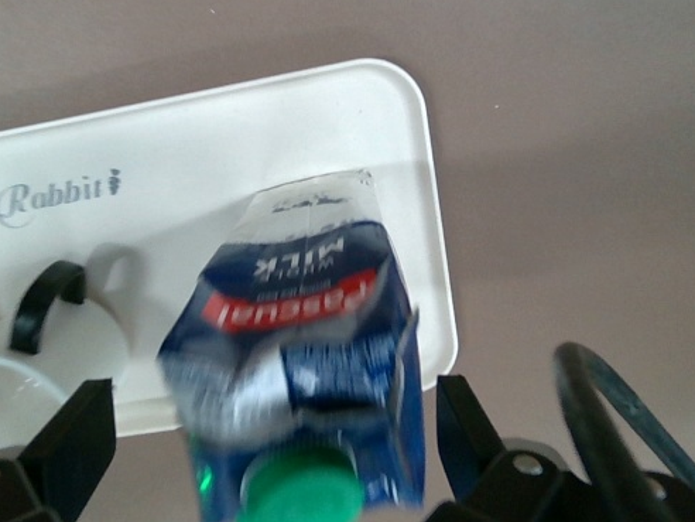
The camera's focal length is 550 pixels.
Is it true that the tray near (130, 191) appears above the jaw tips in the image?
Yes
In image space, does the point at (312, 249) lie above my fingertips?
Yes
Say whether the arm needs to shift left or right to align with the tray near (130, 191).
Left
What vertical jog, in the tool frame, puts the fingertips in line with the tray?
Up: 0.035 m
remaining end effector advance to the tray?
About 0.184 m
